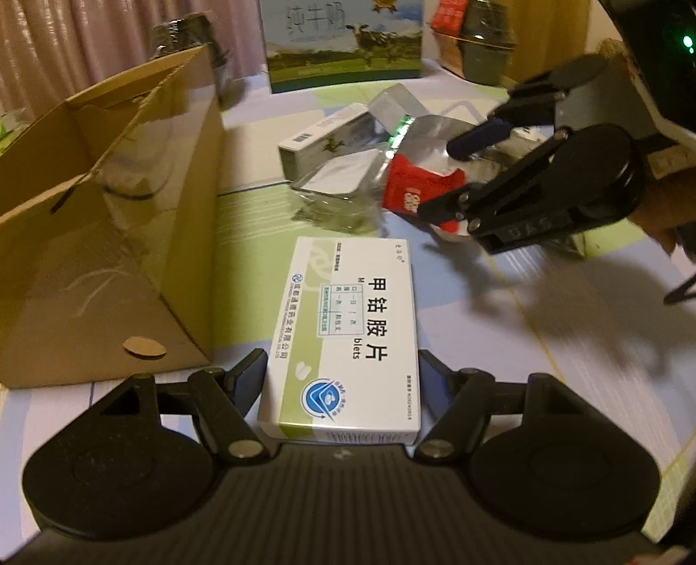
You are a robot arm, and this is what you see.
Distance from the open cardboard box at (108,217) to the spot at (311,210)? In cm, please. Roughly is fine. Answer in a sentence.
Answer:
The estimated distance from the open cardboard box at (108,217) to the spot at (311,210) is 17 cm.
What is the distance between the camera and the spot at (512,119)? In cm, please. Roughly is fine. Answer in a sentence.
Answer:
Looking through the camera, the spot at (512,119) is about 17 cm away.
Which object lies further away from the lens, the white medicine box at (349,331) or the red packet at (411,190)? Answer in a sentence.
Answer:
Between the white medicine box at (349,331) and the red packet at (411,190), the one lying at greater depth is the red packet.
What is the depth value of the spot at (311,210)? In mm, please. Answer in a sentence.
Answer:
From the lens, the spot at (311,210) is about 251 mm away.
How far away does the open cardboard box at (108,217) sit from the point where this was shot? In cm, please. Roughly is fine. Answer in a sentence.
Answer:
The range from the camera to the open cardboard box at (108,217) is 9 cm.
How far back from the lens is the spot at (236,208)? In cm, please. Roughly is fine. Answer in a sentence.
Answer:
The z-distance from the camera to the spot at (236,208) is 28 cm.
